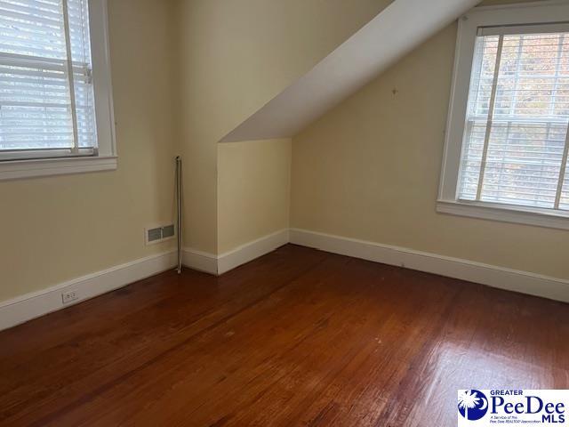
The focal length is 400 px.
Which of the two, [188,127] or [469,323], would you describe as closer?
[469,323]

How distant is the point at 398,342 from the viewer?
245 centimetres

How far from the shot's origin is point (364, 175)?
374 centimetres

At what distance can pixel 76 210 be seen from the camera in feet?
8.89

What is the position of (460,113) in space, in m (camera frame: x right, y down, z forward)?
(1.39, -0.79, 3.17)

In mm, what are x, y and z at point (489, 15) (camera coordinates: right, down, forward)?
(1492, -1440, 2936)

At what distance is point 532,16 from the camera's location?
2.80 m

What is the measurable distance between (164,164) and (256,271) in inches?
46.6

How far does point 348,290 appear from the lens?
3.16 m

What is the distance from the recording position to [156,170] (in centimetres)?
323

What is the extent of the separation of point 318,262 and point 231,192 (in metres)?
1.05

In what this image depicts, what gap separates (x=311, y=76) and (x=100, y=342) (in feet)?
7.00

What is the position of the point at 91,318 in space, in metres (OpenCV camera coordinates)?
(-1.25, 0.68, 2.61)

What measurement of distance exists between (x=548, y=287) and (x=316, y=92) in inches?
90.7

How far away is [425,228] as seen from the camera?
11.5ft

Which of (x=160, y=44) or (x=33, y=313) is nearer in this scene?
(x=33, y=313)

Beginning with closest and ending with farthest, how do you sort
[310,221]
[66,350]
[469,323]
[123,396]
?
1. [123,396]
2. [66,350]
3. [469,323]
4. [310,221]

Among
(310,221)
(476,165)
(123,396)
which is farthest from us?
(310,221)

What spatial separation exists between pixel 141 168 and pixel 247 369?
69.6 inches

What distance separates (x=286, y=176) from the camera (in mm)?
4121

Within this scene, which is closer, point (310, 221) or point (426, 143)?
point (426, 143)

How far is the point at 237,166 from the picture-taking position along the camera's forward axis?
341cm

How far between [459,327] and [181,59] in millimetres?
2827
